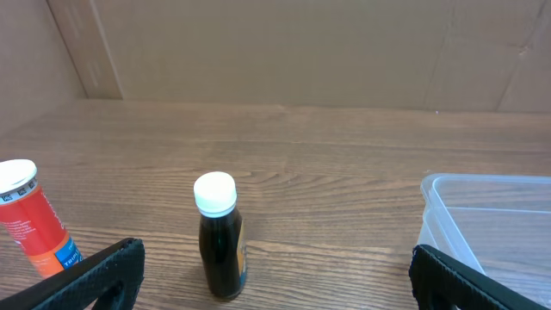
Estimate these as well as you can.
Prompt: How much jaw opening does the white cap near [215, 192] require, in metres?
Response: 0.028 metres

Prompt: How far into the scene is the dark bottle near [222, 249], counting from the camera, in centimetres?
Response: 20.8 centimetres

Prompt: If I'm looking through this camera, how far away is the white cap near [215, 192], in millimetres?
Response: 196 millimetres

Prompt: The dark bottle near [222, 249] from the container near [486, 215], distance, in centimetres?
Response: 22.4 centimetres

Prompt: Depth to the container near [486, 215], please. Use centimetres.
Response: 23.8 centimetres

